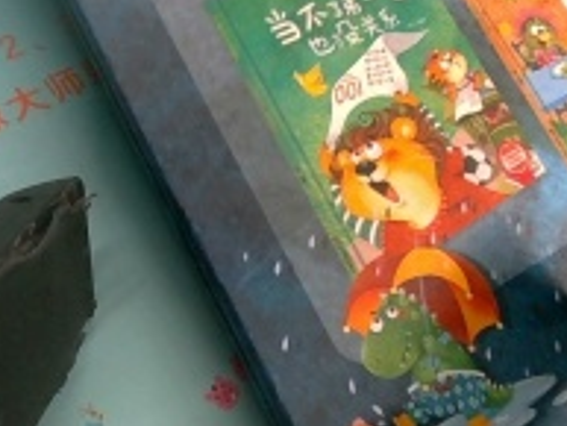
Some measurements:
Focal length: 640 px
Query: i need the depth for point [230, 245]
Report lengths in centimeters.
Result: approx. 9.0 centimeters
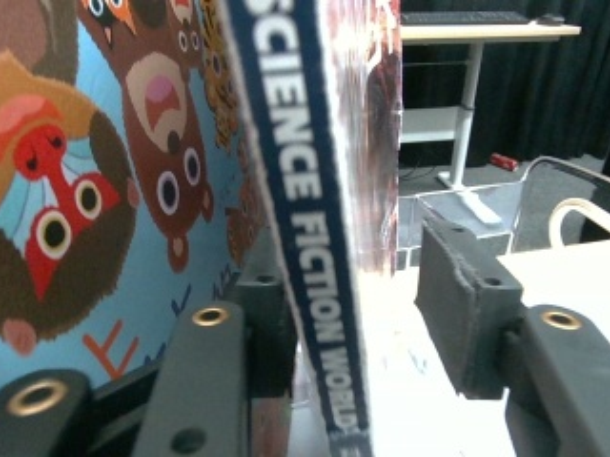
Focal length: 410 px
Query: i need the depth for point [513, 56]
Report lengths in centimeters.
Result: approx. 185.6 centimeters
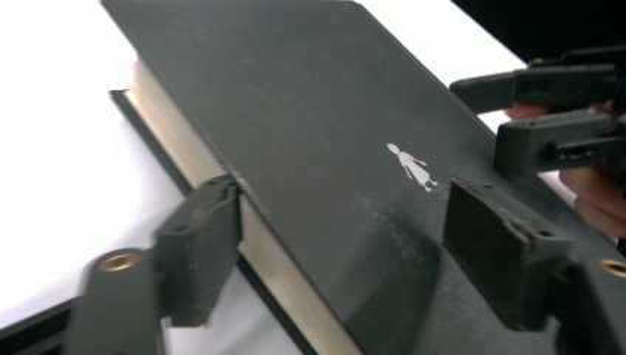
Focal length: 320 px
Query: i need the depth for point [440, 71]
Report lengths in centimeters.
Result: approx. 28.1 centimeters
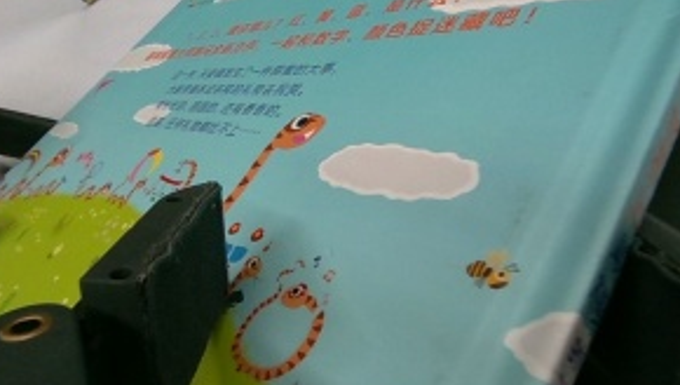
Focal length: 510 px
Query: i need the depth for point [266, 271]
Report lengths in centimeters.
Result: approx. 9.7 centimeters
